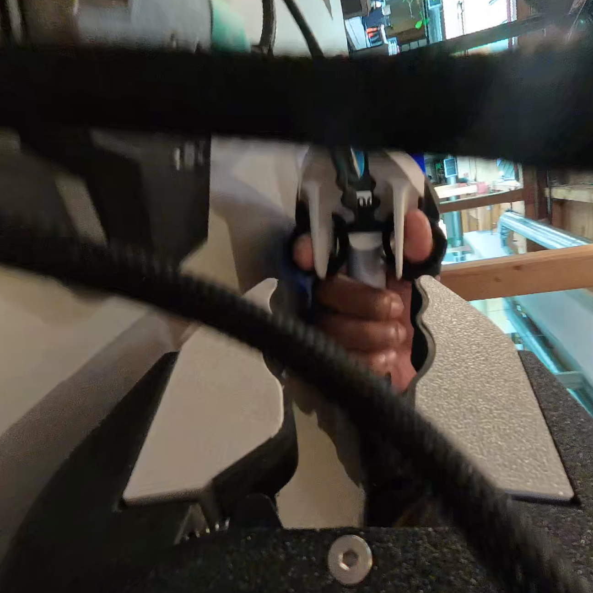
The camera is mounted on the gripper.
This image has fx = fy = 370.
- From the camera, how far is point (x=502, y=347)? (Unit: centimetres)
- 8.5 centimetres.
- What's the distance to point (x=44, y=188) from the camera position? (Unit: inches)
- 4.1 inches.
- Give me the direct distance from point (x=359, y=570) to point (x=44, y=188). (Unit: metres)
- 0.110 metres.
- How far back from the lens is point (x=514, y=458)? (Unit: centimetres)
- 6.0 centimetres.
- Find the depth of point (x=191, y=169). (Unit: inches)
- 4.4 inches.
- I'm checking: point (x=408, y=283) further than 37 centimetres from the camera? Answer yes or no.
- No.
